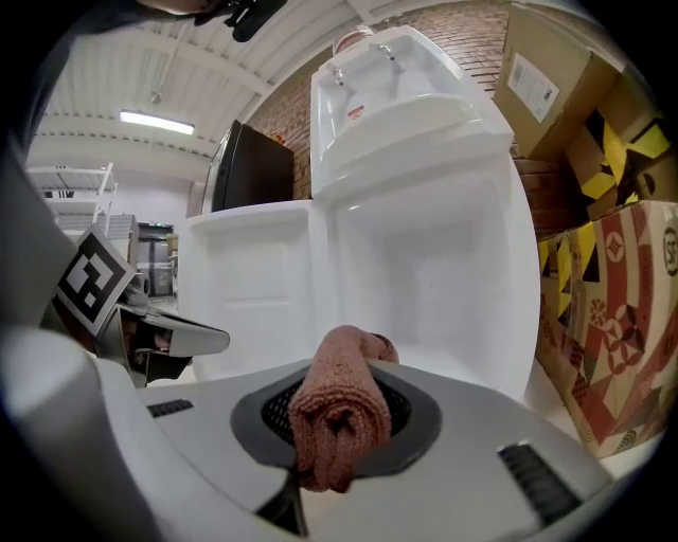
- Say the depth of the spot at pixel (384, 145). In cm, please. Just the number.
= 17.3
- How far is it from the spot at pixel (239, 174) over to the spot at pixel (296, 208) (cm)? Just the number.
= 58.6
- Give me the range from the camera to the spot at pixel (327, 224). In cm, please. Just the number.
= 26.2
